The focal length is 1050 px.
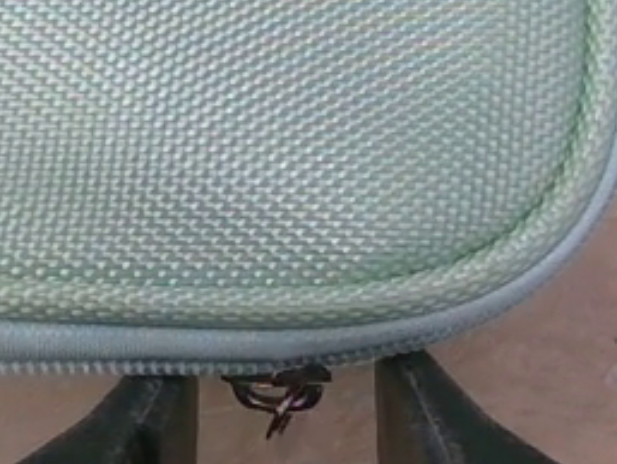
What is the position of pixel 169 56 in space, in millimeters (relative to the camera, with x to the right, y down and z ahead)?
(-19, -24, 145)

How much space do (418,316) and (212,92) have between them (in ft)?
0.136

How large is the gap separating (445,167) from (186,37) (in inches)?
1.59

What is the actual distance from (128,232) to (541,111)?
60 mm

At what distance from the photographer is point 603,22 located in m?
0.151

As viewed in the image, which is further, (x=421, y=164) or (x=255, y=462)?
(x=255, y=462)

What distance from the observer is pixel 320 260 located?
0.457 ft

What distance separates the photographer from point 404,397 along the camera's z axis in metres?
0.119

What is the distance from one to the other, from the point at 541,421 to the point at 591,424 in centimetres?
1.0

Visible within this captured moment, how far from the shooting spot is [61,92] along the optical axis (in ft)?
0.472

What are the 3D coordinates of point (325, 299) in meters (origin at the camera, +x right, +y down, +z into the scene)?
(0.002, 0.009, 0.137)

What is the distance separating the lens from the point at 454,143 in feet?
0.478

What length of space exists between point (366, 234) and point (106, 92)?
0.133 feet

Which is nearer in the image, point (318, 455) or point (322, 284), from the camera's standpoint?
point (322, 284)

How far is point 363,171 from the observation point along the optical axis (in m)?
0.143

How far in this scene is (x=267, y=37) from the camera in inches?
5.77

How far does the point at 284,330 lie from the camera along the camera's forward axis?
0.137 metres

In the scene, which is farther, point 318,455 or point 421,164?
point 318,455

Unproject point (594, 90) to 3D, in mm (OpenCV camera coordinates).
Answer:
(41, -20, 150)

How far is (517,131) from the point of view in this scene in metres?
0.148
